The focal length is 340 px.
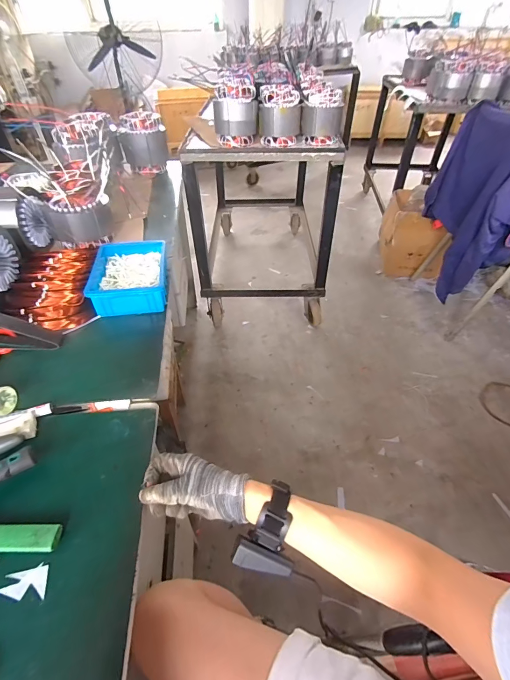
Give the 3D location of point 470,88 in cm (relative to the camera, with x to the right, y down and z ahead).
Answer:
(101.2, -118.1, 158.2)

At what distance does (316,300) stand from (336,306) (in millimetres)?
286

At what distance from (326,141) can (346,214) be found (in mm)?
1047

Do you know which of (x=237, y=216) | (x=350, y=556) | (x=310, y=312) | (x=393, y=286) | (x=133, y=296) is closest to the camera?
(x=350, y=556)

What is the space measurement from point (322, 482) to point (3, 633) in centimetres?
95.1

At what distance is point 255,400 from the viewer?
1358 mm

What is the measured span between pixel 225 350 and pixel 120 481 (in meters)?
1.153

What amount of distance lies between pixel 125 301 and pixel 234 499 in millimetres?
422

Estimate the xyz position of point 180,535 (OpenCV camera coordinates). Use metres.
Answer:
(-0.153, 0.406, 0.697)

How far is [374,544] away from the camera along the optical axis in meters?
0.343

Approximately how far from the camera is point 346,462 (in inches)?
47.31

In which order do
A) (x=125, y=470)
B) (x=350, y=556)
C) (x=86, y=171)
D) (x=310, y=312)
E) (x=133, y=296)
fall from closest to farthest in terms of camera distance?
(x=350, y=556), (x=125, y=470), (x=133, y=296), (x=86, y=171), (x=310, y=312)

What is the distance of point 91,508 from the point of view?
15.92 inches

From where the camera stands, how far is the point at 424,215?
5.338 feet

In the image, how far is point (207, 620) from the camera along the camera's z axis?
44.3cm

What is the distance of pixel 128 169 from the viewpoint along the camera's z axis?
121.6 cm

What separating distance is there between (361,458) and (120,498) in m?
0.994

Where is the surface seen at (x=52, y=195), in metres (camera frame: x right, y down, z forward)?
(-0.457, -0.324, 0.757)

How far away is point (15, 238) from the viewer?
714mm

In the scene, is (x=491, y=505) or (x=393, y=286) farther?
(x=393, y=286)

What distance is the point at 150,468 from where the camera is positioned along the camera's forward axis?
1.418ft

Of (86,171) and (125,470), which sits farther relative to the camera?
(86,171)
